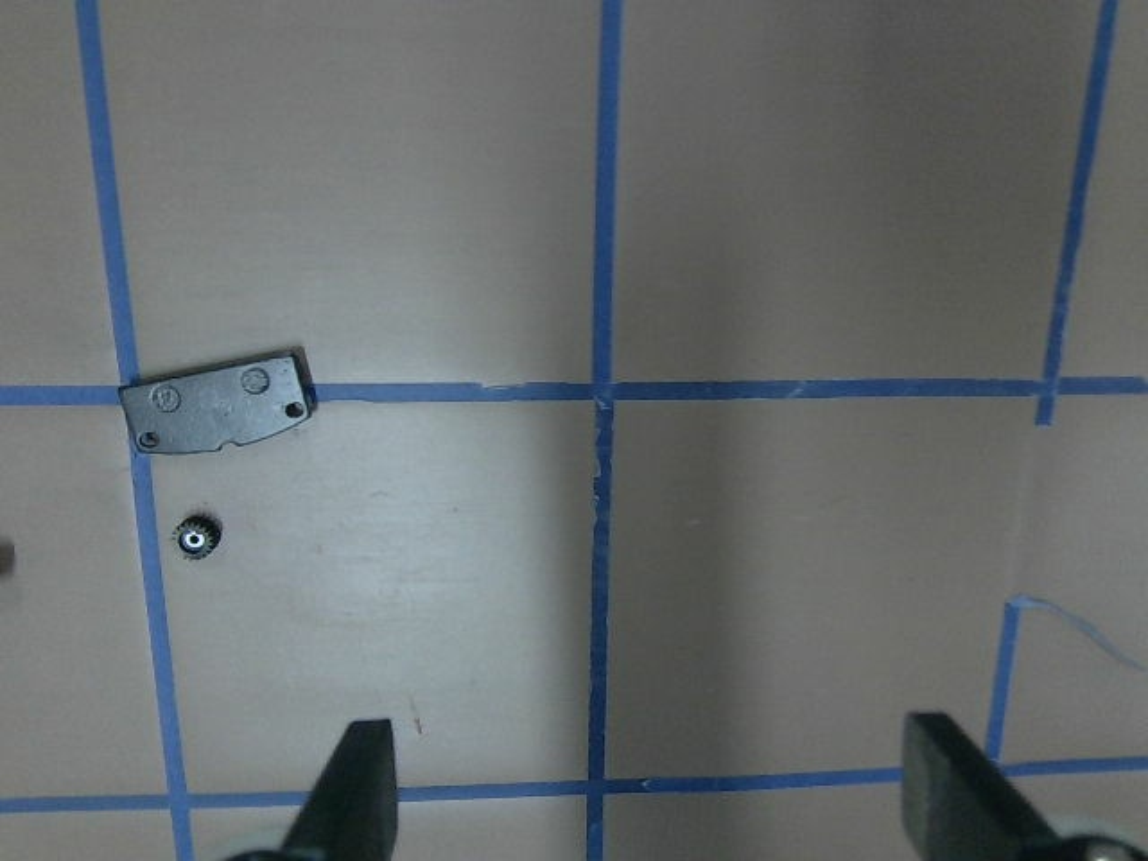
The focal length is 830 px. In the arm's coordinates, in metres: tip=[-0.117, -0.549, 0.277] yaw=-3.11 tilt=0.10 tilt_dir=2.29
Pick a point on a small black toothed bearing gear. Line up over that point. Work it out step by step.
Small black toothed bearing gear: pixel (198, 537)
Spot straight below the gripper: (571, 439)
Offset right in the picture: about -0.197 m
Offset up in the picture: about -0.045 m
Picture right, in the arm's axes = (cos(yaw), sin(yaw)) = (cos(-3.11), sin(-3.11)) = (-1.000, -0.032)
Picture up, in the arm's axes = (-sin(yaw), cos(yaw)) = (0.032, -1.000)
Move = offset right * picture right + offset up * picture up = -0.197 * (-1.000, -0.032) + (-0.045) * (0.032, -1.000) = (0.196, 0.051) m
Target = tip + move = (-0.117, -0.549) + (0.196, 0.051) = (0.079, -0.498) m
Distance to move = sqrt(0.196^2 + 0.051^2) = 0.203 m
Lined up before the move (within 0.02 m)? 0.203 >= 0.02, so no
